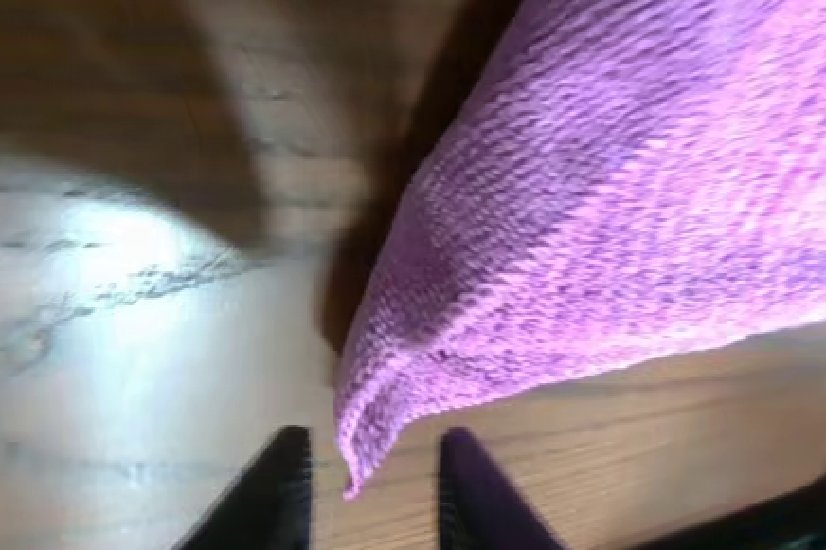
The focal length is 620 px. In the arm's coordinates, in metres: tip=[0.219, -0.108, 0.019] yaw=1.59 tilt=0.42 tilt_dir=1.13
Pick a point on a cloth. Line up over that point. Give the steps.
Cloth: pixel (690, 188)
Spot straight below the gripper: (301, 315)
Error right in the picture ≈ 0.088 m
Error up in the picture ≈ 0.012 m
Picture right, in the arm's axes = (cos(yaw), sin(yaw)) = (cos(1.59), sin(1.59)) = (-0.019, 1.000)
Picture up, in the arm's axes = (-sin(yaw), cos(yaw)) = (-1.000, -0.019)
Move = error right · picture right + error up · picture up = 0.088 · (-0.019, 1.000) + 0.012 · (-1.000, -0.019) = (-0.014, 0.088) m
Goal = tip + move = (0.219, -0.108) + (-0.014, 0.088) = (0.205, -0.020) m
Length of the move = √((-0.014)² + 0.088²) = 0.089 m
Lined up before the move (within 0.02 m)? 0.089 ≥ 0.02, so no
